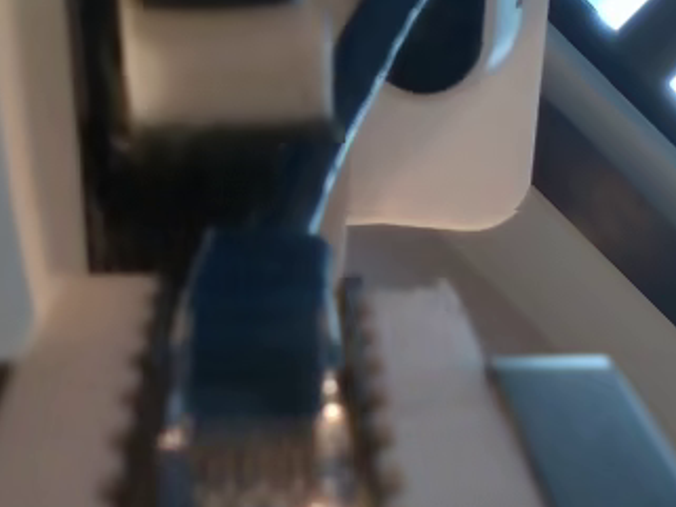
(1) Tell me the distance between the camera and pixel (500,261). [m] Digits only.
Solution: 2.82
(2) I'd like the distance from the camera to pixel (369,453). [m] Digits only.
Solution: 0.09
(3) Would pixel (601,280) be more than 2 metres from the camera in this shot?
Solution: Yes
(4) What's the camera depth reading for pixel (325,373), in m? Digits only.
Solution: 0.11
(5) Distance of pixel (668,245) from the lens, in m? Digits only.
Solution: 2.74
(6) What's the distance between pixel (325,373) and pixel (369,453), in m? Digits only.
Solution: 0.02
